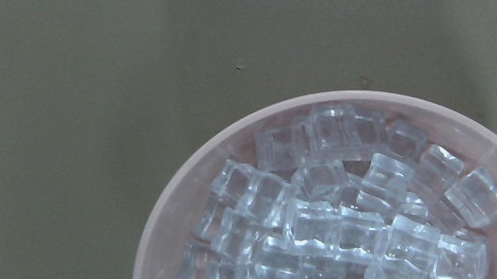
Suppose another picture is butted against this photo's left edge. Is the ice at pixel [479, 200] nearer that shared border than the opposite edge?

no

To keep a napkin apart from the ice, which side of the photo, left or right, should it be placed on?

left

